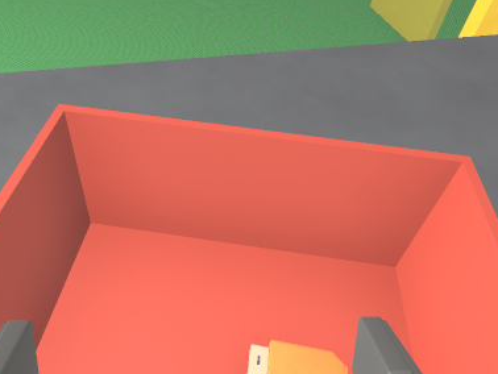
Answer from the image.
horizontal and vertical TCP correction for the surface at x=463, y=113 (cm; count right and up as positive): [+18.9, +1.4]
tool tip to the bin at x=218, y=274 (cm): 8.6
